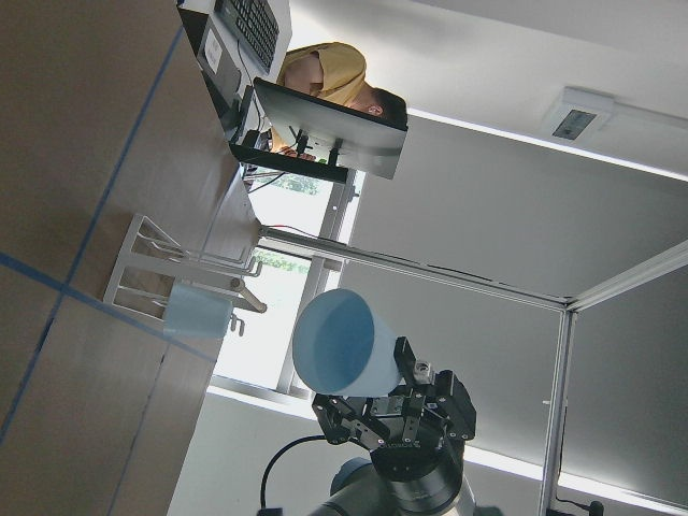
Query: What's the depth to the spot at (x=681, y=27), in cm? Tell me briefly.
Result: The spot at (x=681, y=27) is at a depth of 208.6cm.
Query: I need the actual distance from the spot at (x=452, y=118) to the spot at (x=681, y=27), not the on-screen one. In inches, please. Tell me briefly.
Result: A string stretched from the spot at (x=452, y=118) to the spot at (x=681, y=27) would measure 45.7in.
